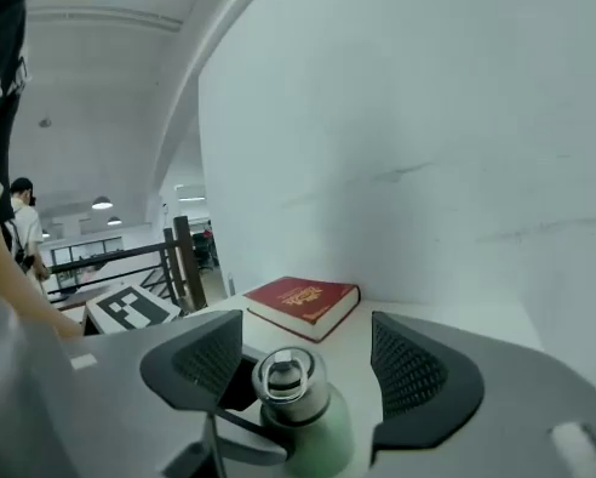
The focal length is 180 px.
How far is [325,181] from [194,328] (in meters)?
0.434

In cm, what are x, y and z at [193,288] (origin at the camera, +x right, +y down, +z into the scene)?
(-129.0, 61.6, 207.6)

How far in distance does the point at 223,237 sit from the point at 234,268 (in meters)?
0.174

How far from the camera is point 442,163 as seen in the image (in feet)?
0.865

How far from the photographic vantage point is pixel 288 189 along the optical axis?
537mm

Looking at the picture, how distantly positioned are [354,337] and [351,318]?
6.5 centimetres

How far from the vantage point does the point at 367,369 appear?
235mm

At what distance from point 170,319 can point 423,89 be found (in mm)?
521

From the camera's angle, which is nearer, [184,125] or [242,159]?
[242,159]

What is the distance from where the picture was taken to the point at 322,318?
0.330 m

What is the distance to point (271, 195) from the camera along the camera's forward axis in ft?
1.952

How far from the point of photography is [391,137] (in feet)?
1.029

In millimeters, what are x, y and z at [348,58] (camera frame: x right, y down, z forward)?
(119, -433, 317)

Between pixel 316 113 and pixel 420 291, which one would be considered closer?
pixel 420 291

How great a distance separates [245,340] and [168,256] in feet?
10.070

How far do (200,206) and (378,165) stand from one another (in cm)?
520.3

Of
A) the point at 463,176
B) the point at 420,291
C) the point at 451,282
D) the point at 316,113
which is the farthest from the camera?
the point at 316,113

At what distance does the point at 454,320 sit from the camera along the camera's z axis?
25.9cm

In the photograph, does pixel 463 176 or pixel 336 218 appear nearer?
pixel 463 176

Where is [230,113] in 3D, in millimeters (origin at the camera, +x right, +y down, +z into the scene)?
(-303, -551, 684)

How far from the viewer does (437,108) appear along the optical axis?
0.239 metres

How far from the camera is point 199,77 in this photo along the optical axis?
0.905 meters

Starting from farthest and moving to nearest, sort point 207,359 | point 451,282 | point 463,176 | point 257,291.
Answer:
1. point 257,291
2. point 451,282
3. point 463,176
4. point 207,359
